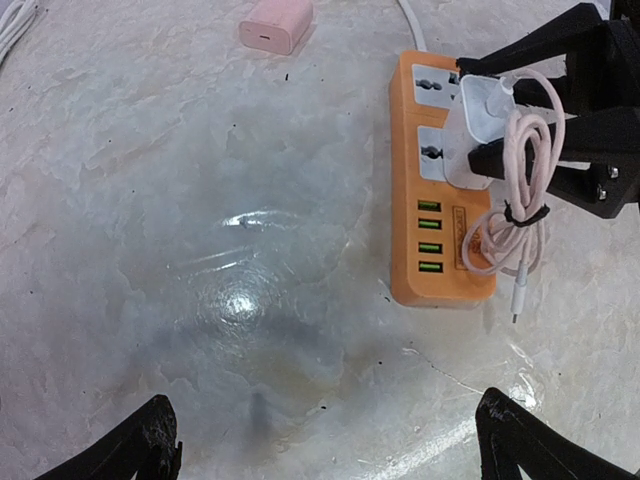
Query: As the image shows it, is the orange power strip left or right of the pink charger?
Result: Right.
Query: Using the orange power strip as the anchor, which vertical direction in the image is the pink charger? Answer up or down.
Result: Up.
Query: If the gripper moves 100 millimetres forward, will its fingertips undershoot the pink charger?
Result: Yes.
